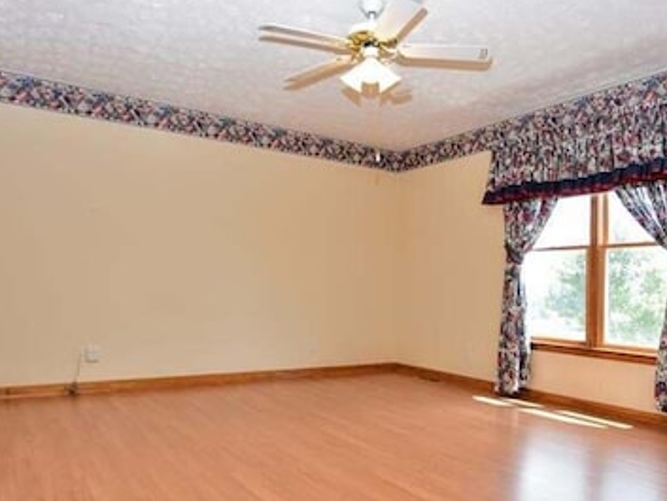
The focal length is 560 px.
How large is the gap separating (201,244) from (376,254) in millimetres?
2125

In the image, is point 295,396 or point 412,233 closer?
point 295,396

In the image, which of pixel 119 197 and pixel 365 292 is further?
pixel 365 292

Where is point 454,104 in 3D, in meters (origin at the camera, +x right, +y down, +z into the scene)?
(1.07, -1.27, 4.92)

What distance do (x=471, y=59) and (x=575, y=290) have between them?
272 cm

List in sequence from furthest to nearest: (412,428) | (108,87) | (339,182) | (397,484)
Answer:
(339,182) → (108,87) → (412,428) → (397,484)

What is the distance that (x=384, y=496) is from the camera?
2.58 m

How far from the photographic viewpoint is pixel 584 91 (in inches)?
180

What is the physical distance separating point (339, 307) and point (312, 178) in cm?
145

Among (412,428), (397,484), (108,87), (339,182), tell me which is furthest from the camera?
(339,182)

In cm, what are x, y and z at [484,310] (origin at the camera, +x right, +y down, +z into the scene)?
(151, 61, 548)

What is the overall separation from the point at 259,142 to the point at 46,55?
6.88 ft

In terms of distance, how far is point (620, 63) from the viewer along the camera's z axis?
3982mm

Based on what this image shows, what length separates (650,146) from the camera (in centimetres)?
414

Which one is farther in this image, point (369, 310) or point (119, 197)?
point (369, 310)

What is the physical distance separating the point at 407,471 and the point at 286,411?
5.13 ft

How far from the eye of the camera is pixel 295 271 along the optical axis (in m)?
5.89

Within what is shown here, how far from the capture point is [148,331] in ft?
16.5

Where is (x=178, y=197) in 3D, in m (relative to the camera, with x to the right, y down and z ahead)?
(-1.44, -0.49, 5.22)

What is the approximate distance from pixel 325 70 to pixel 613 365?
3227 millimetres

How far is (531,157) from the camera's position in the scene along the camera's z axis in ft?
16.4

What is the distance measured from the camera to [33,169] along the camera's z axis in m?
4.59

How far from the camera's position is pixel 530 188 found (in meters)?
4.97
